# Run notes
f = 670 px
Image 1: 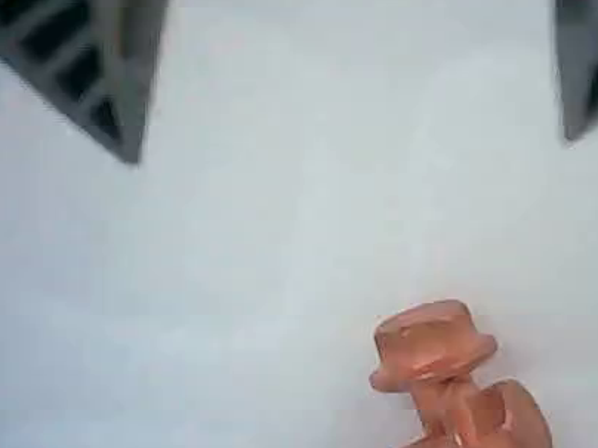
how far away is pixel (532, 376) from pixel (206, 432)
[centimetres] 11.4 cm.
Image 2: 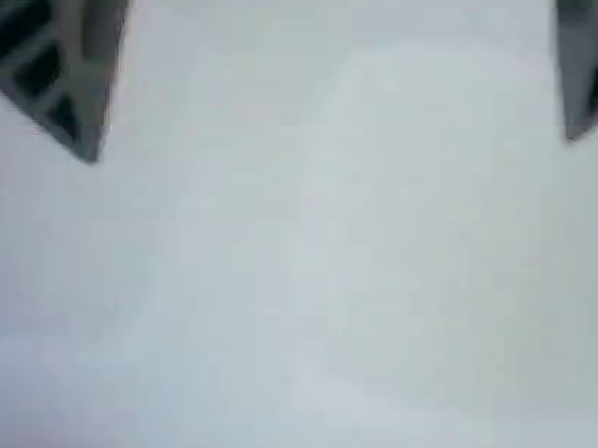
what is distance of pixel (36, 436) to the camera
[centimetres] 21.6 cm.
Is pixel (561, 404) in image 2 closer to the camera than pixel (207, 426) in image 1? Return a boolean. True
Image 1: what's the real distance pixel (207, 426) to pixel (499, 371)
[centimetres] 10.3 cm.
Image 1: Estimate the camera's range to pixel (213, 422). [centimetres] 23.0 cm.
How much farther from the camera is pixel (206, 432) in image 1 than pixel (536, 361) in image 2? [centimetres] 3.1 cm.
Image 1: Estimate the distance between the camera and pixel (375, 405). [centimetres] 22.7 cm.
